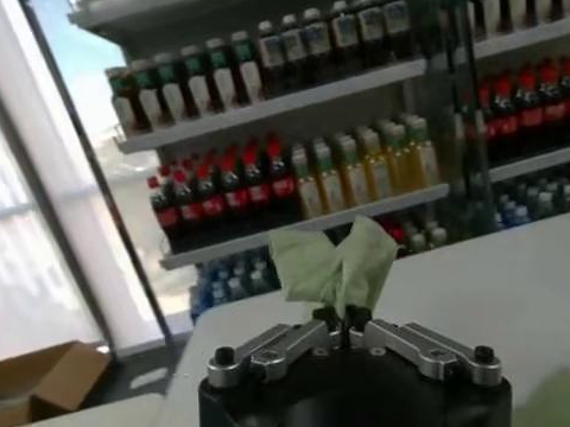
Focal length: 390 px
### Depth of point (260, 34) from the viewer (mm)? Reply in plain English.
1081mm or so.

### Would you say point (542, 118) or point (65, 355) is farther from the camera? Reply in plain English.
It would be point (65, 355).

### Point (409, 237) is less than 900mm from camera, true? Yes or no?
No

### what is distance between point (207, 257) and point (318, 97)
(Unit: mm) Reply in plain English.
roughly 563mm

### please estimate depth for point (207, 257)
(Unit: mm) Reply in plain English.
About 1184mm.

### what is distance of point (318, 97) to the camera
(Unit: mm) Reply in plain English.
About 1064mm.

